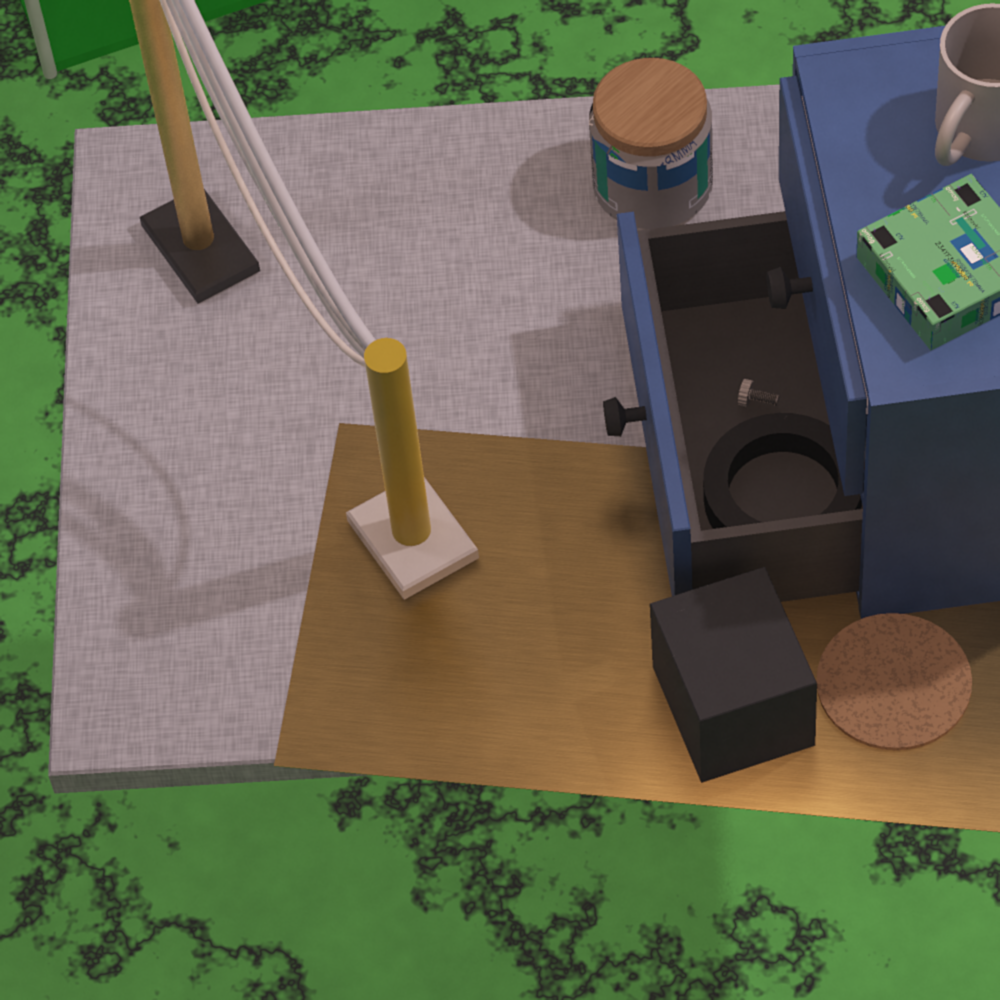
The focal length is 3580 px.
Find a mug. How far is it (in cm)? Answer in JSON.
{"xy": [969, 87], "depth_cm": 226.6}
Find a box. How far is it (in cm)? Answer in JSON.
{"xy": [733, 674], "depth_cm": 232.5}
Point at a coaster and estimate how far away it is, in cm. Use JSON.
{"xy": [894, 681], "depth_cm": 240.8}
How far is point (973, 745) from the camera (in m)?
2.383
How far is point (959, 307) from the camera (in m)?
2.224
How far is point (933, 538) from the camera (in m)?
2.363
